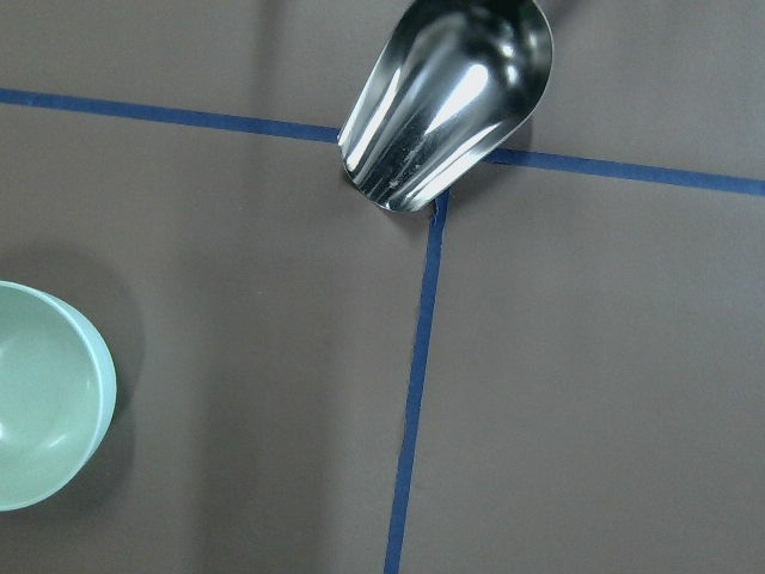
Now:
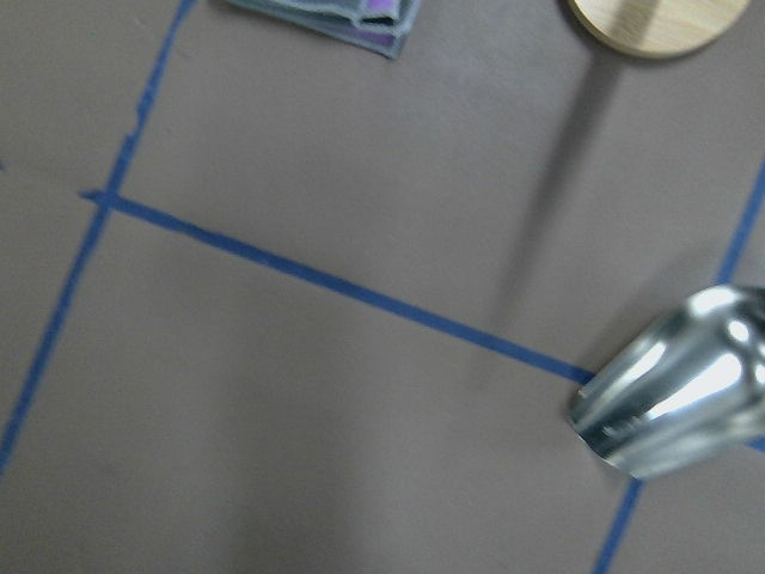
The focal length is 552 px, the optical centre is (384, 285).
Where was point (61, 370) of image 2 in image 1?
out of view
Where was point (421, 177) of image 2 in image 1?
out of view
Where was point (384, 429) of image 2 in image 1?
[177, 236]
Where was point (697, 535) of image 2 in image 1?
[511, 269]
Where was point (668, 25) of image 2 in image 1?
out of view
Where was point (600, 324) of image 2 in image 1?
[361, 82]
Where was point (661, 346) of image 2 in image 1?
[406, 73]
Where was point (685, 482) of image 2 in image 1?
[485, 219]
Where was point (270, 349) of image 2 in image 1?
[53, 185]
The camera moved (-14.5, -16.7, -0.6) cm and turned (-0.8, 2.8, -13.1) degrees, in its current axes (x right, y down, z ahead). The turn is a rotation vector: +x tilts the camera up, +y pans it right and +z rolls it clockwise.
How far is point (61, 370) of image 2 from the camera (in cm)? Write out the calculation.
In image 1: out of view, so can't triangulate
Depth ≈ 36.6 cm
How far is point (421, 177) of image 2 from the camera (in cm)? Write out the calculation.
In image 1: out of view, so can't triangulate
Depth ≈ 36.6 cm
